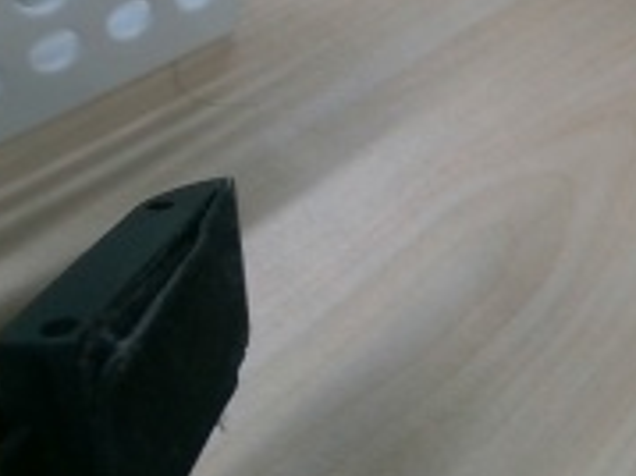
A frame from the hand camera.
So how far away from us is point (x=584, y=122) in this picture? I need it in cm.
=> roughly 18.7 cm
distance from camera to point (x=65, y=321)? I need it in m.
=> roughly 0.071 m
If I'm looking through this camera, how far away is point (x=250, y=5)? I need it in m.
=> roughly 0.190 m
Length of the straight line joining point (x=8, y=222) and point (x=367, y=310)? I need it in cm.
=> roughly 6.8 cm
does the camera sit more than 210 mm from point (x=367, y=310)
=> no
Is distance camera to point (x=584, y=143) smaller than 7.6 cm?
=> no
